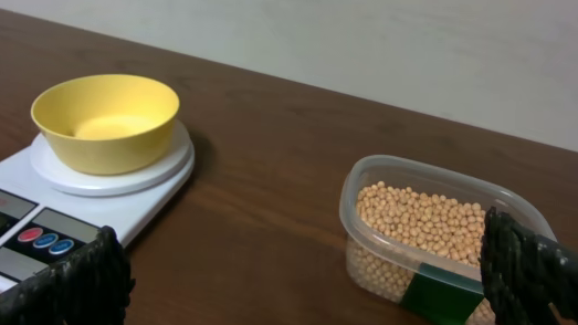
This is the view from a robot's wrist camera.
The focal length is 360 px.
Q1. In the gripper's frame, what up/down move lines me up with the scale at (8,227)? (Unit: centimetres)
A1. 10.7 down

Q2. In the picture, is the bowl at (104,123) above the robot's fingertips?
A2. yes

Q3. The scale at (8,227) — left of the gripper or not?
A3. yes

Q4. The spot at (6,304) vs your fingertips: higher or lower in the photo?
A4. lower

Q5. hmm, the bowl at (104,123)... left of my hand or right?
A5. left

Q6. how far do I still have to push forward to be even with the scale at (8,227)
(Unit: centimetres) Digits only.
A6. 14.1

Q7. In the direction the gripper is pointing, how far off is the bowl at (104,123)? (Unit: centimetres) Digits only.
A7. 26.0

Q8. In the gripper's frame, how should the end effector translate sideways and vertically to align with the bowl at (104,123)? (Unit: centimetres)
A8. 19.4 left / 7.2 down

